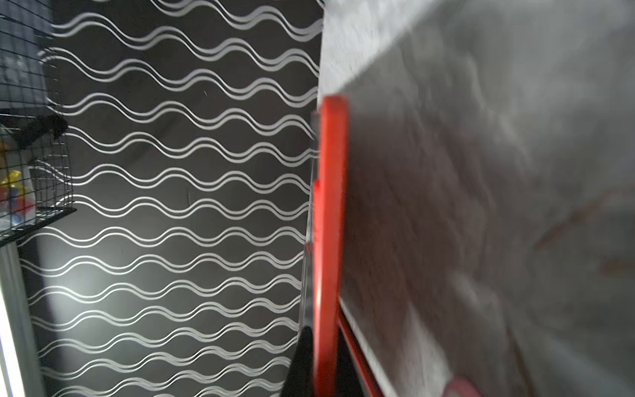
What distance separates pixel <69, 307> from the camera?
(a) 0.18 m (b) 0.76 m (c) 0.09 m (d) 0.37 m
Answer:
d
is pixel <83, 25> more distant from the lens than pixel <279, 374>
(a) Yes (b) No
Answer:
b
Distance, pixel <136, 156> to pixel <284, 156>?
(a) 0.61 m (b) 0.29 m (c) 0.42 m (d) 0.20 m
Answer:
d
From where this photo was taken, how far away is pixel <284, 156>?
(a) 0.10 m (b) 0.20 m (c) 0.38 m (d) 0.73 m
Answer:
c
